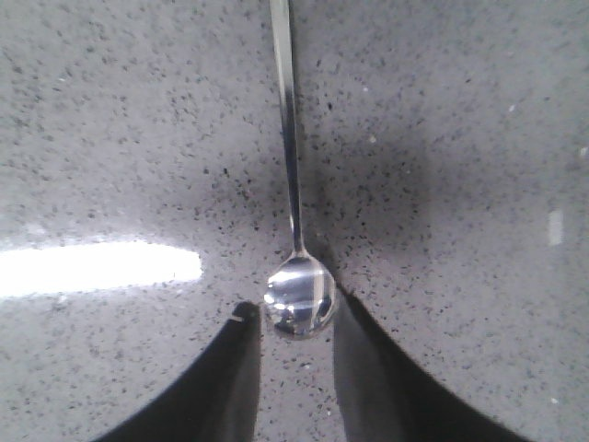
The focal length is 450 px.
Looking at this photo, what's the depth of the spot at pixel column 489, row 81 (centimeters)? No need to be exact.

23 cm

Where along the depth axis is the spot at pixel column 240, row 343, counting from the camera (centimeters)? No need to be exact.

9 cm

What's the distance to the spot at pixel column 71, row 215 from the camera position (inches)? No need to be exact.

8 in

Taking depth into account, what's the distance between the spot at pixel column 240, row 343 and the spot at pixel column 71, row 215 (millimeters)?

150 mm

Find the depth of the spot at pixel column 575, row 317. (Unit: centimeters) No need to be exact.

25 cm

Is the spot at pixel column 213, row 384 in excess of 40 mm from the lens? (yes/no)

yes

